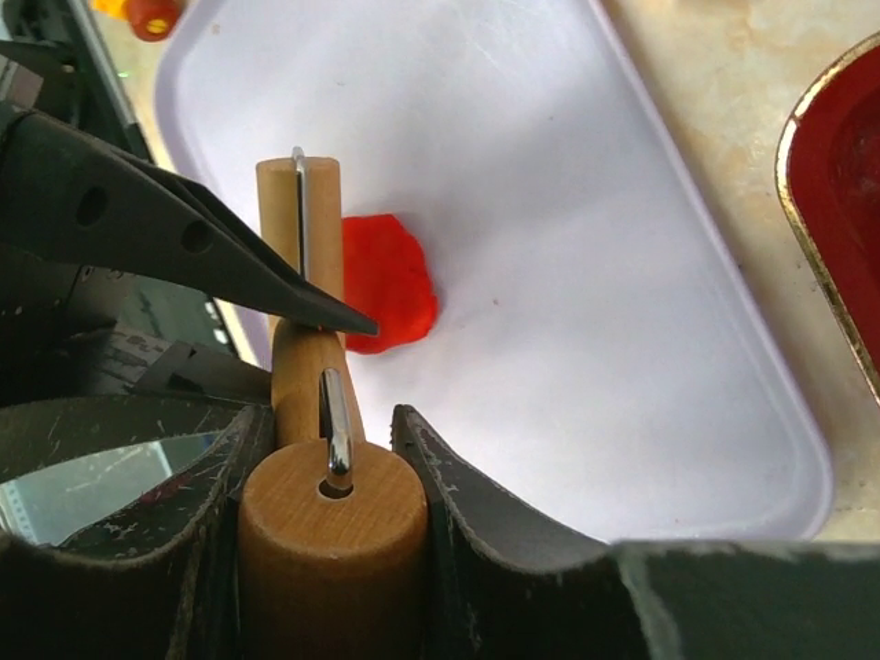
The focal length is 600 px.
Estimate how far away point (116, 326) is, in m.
0.188
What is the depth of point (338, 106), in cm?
26.3
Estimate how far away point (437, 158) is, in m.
0.238
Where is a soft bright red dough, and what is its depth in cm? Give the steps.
Position in the image: (389, 294)
Opposite edges: (386, 214), (393, 347)
Span in pixels = √((393 - 386)² + (347 - 214)²) = 133 px
Real span ≈ 5.7 cm
Depth = focal length × real span / span in pixels = 600 × 5.7 / 133 = 25.7 cm
